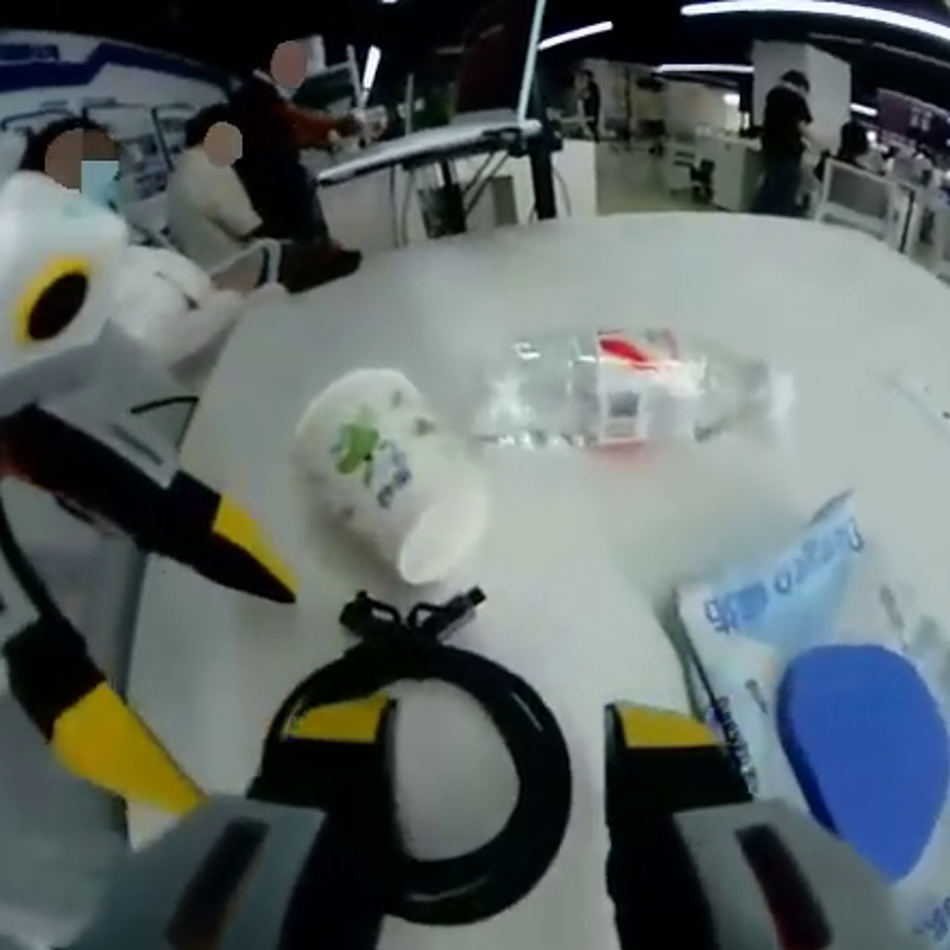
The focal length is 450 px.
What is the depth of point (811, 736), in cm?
11.7
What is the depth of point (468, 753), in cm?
14.6
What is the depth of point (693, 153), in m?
3.002
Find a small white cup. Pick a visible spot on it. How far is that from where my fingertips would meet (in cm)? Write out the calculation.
Where the fingertips would meet: pixel (531, 691), depth ≈ 12.8 cm
Small white cup: pixel (380, 464), depth ≈ 16.5 cm
Forward = object depth - fingertip depth = 16.5 - 12.8 = 3.7 cm
Right of the fingertips ≈ -5.4 cm
Down from the fingertips ≈ -7.2 cm
Straight-line distance = √(forward² + right² + down²) = √(3.7² + (-5.4)² + (-7.2)²) = 9.7 cm
